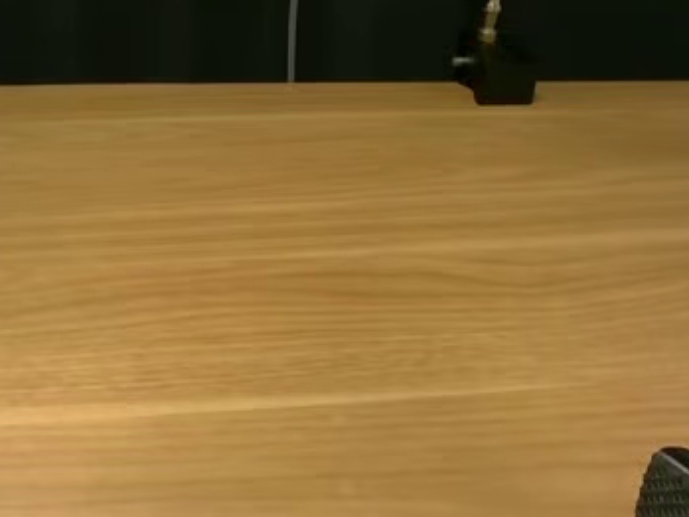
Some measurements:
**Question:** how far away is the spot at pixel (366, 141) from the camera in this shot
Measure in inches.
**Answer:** 21.0in

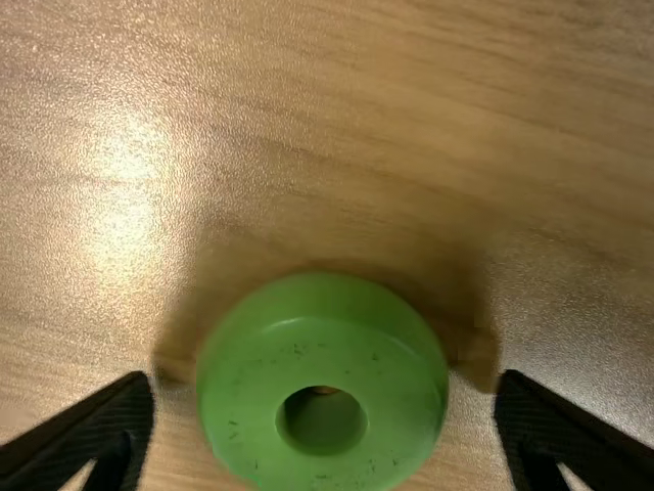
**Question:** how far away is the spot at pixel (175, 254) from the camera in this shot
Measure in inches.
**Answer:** 3.4in

